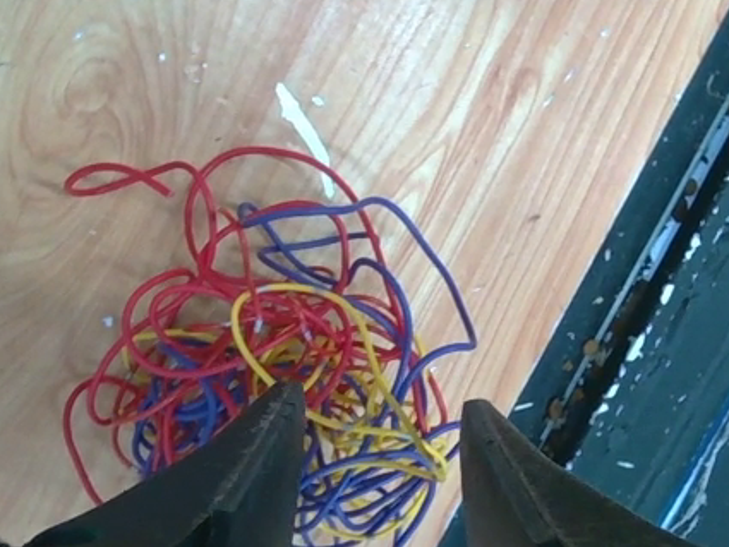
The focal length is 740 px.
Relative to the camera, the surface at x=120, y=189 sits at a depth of 19.3 cm.
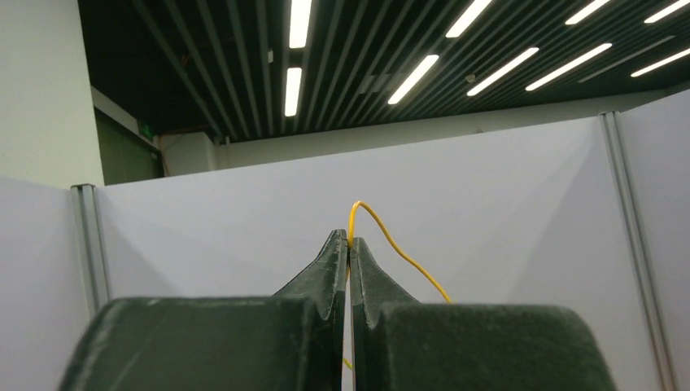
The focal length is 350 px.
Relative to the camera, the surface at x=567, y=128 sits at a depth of 85.4 cm.
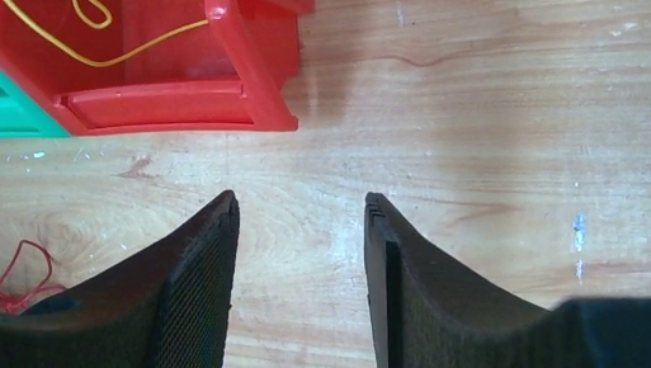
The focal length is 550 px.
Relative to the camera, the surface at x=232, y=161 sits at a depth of 27.0 cm.
